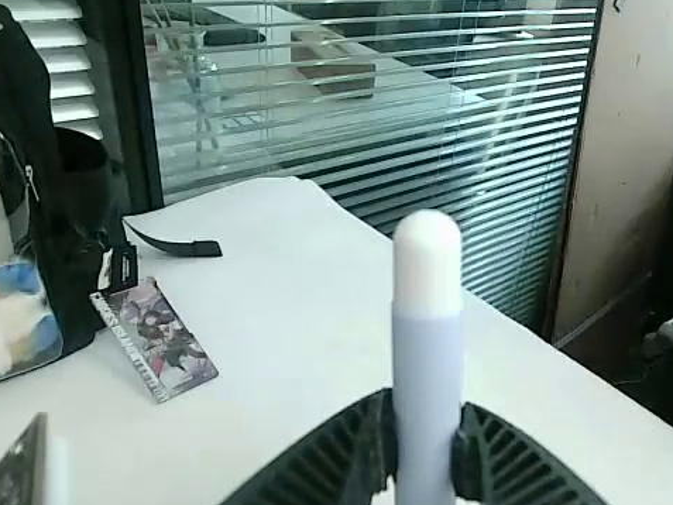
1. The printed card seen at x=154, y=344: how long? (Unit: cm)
8 cm or so.
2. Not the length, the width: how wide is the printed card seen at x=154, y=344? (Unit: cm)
My estimate is 4 cm.
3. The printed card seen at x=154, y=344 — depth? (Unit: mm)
I'd estimate 422 mm.
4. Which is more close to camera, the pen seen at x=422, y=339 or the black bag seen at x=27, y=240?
The closer one is the pen.
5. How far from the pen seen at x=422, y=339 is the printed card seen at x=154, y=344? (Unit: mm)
351 mm or so.
